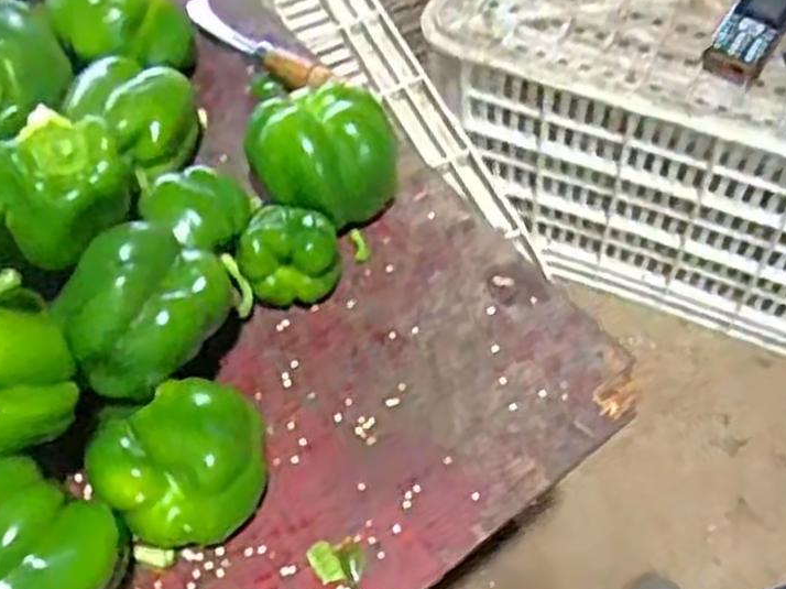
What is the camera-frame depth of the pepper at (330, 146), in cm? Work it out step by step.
Edge pixels: (244, 152), (398, 152)
Real size across the view ~ 10.3 cm
Apparent size = 398 - 244 = 154 px
Focal length ~ 870 px
Depth = focal length * real size / apparent size = 870 * 10.3 / 154 = 58.2 cm
